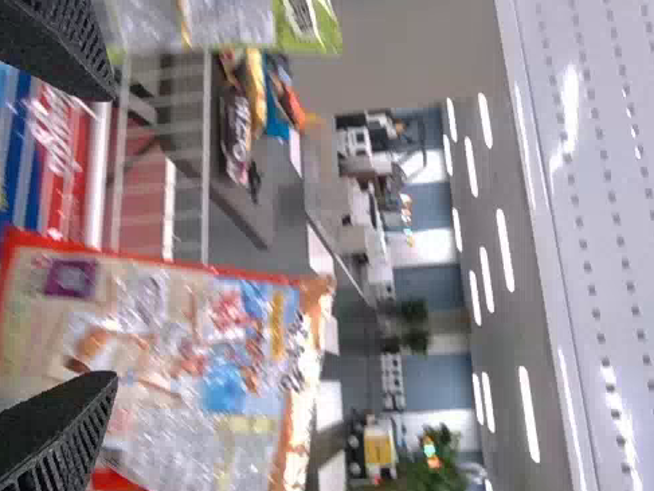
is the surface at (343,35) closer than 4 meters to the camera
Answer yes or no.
Yes
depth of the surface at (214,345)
Around 33.0 centimeters
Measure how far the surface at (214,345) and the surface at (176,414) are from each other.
Around 4.6 centimeters
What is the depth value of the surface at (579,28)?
Around 40.0 centimeters
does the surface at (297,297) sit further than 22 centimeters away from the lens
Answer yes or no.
Yes
